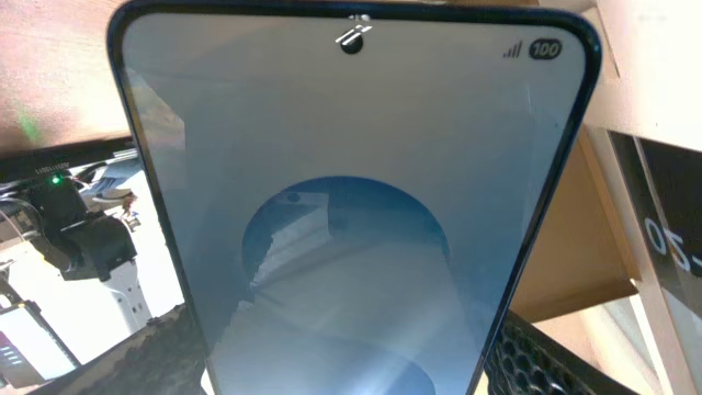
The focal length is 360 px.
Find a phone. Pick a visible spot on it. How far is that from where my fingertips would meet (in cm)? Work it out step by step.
Where the fingertips would meet: pixel (347, 324), depth ≈ 9.5 cm
Phone: pixel (354, 127), depth ≈ 6.0 cm
Forward = object depth - fingertip depth = 6.0 - 9.5 = -3.5 cm
Right of the fingertips ≈ 0.2 cm
Down from the fingertips ≈ -4.6 cm
Straight-line distance = √(forward² + right² + down²) = √((-3.5)² + 0.2² + (-4.6)²) = 5.8 cm
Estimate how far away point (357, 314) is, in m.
0.082
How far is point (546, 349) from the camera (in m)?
0.070
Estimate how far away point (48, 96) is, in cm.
31.3
